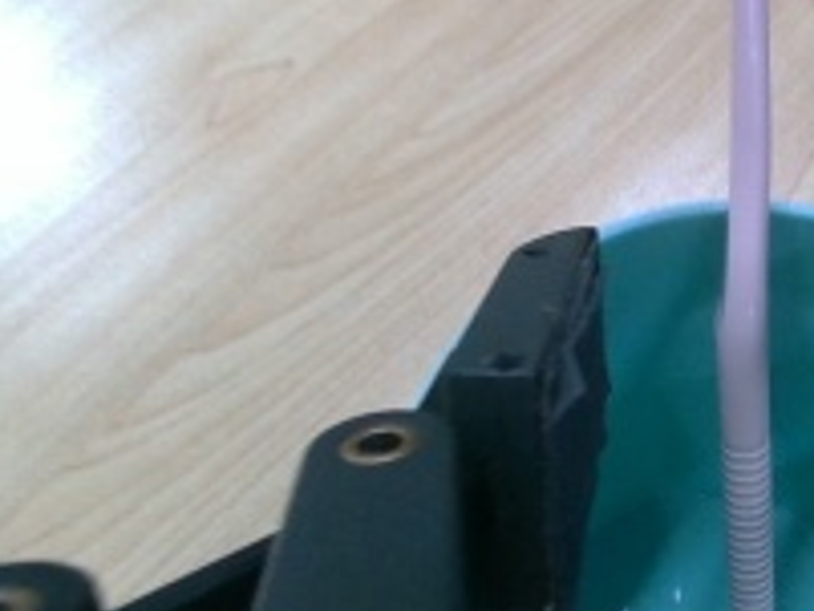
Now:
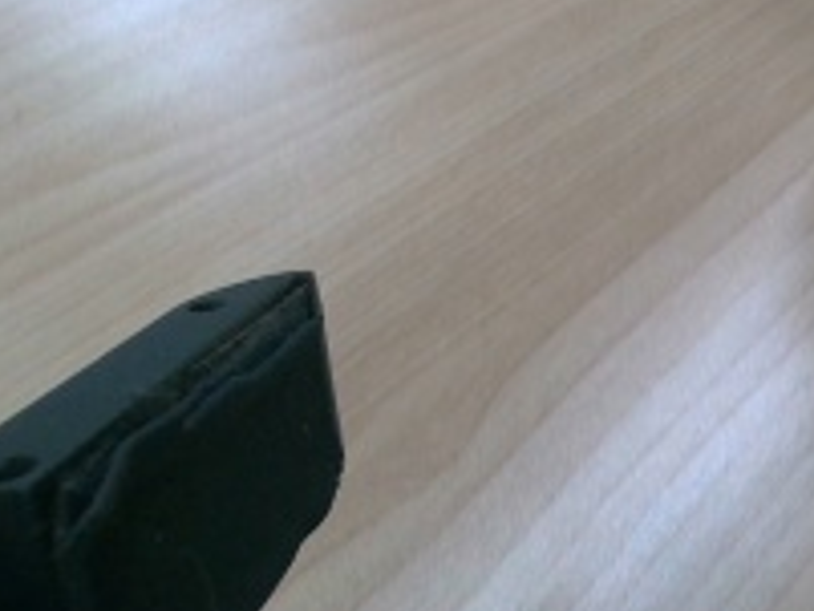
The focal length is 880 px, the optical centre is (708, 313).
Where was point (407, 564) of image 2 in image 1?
out of view
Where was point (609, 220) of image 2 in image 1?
out of view
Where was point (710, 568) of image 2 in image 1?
out of view
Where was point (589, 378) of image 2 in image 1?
out of view
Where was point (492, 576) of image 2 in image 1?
out of view
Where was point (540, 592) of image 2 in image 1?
out of view
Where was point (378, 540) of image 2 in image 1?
out of view
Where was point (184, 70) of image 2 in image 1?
out of view
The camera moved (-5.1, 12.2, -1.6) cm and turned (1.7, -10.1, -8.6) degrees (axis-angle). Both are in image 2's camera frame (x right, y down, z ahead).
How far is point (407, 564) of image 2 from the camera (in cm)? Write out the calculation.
Match in image 1: out of view, so can't triangulate
Estimated depth ~ 14.7 cm
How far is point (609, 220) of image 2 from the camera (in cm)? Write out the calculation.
Match in image 1: out of view, so can't triangulate
Estimated depth ~ 18.5 cm
